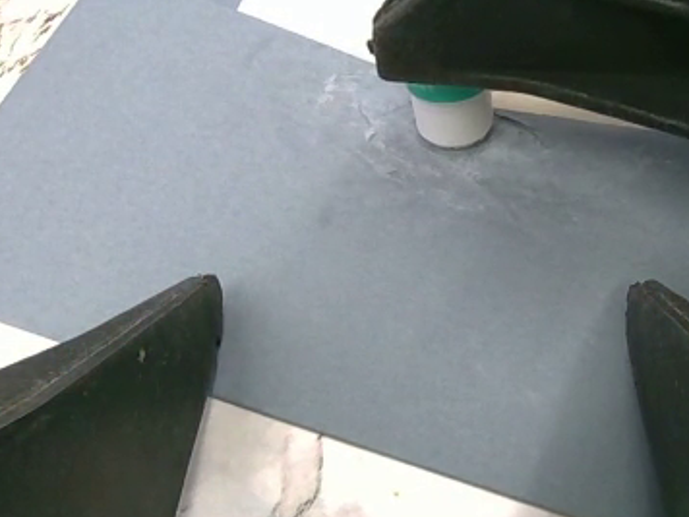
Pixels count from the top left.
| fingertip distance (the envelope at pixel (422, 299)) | 0.5 centimetres |
